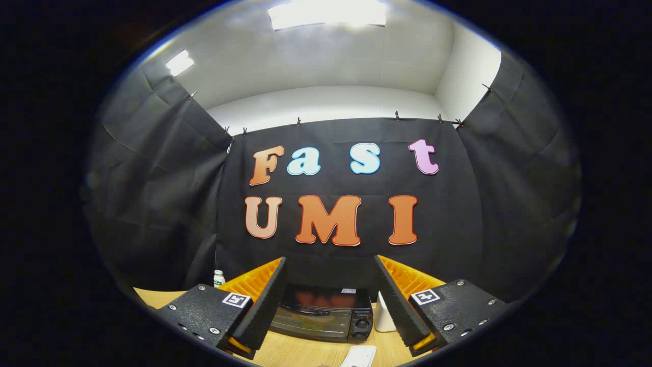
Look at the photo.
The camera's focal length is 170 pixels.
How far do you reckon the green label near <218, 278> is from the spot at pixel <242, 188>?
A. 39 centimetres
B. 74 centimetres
B
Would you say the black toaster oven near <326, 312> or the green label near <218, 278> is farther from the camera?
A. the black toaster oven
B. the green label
B
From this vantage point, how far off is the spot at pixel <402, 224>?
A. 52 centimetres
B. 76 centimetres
B
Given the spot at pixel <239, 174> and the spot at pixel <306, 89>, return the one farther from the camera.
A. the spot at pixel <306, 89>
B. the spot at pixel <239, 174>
A
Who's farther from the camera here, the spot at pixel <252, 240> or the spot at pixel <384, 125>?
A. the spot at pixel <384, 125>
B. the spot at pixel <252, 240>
A
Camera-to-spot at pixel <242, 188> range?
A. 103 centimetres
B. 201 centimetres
A
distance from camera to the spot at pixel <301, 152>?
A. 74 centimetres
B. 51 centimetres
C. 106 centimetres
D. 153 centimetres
C
